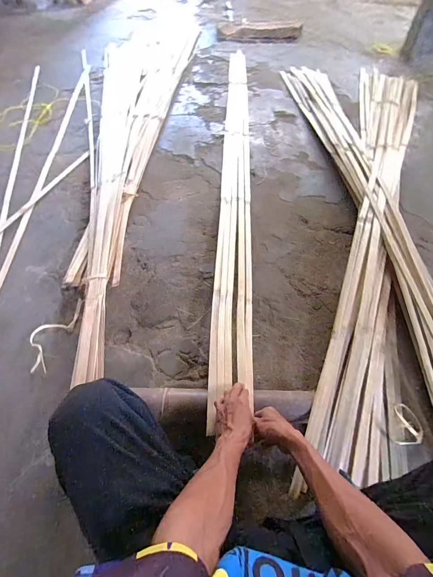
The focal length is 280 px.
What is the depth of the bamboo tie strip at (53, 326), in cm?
74.1
